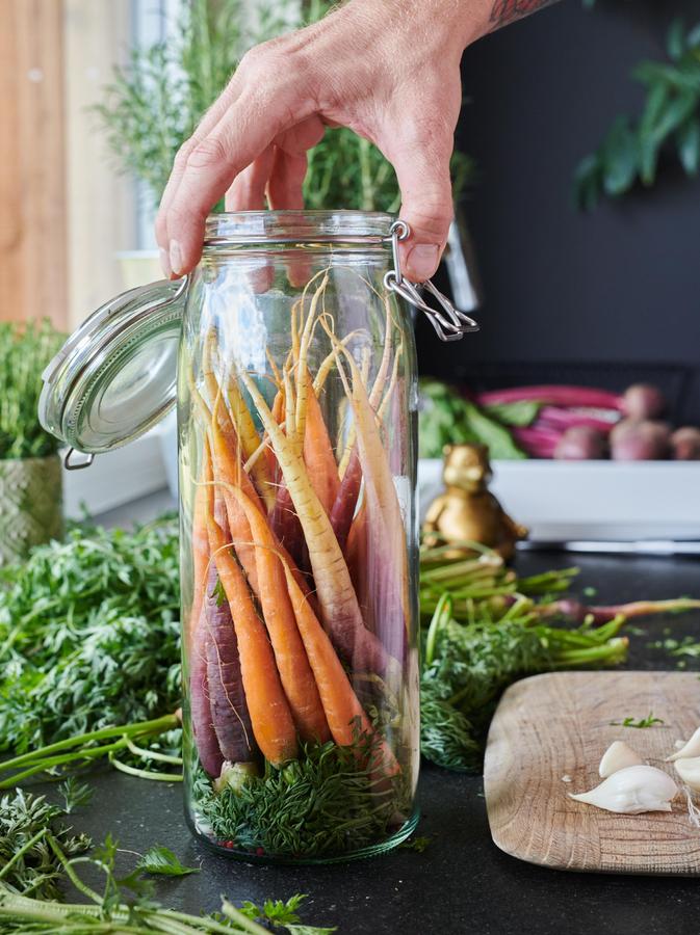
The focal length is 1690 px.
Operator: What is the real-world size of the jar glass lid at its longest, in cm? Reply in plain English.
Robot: close to 9.0 centimeters
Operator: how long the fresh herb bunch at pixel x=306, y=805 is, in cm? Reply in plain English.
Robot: Around 8.9 centimeters, longest side.
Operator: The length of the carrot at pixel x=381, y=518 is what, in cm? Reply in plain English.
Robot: Maybe 14.6 centimeters.
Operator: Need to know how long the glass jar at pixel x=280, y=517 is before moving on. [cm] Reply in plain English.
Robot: Best guess, 28.4 centimeters.
